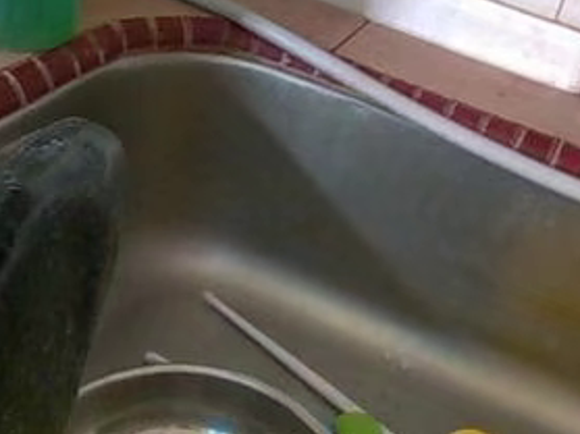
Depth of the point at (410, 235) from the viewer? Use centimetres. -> Roughly 46.0 cm from the viewpoint.
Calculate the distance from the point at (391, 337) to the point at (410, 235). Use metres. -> approx 0.067 m
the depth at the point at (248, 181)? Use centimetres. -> That's 48.3 cm.
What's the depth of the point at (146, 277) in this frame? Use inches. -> About 19.7 in.
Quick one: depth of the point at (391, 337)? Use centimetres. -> Around 49.3 cm.
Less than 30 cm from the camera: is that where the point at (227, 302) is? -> no
